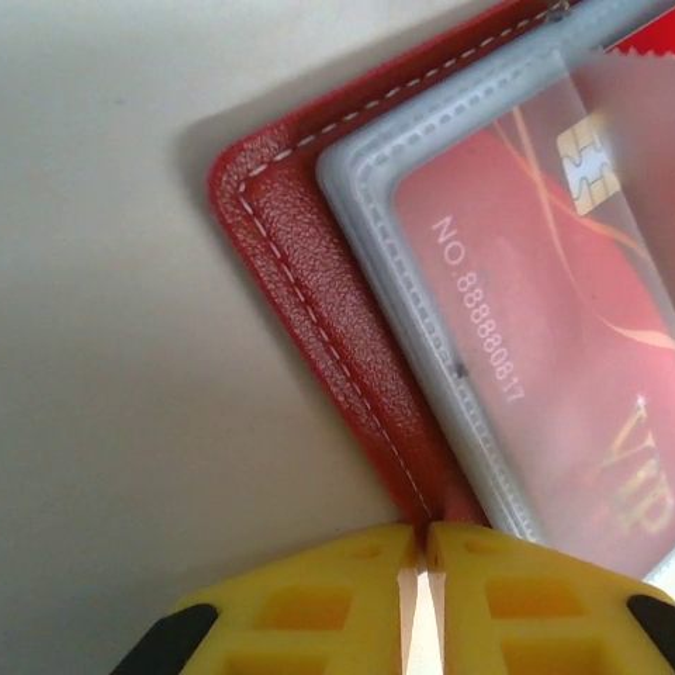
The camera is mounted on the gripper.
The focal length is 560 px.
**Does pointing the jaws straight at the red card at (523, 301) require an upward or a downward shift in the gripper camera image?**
up

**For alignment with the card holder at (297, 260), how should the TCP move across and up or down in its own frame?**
1.5 cm to the left and 5.2 cm up

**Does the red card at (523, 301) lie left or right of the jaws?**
right

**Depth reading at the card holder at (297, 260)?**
6.3 cm

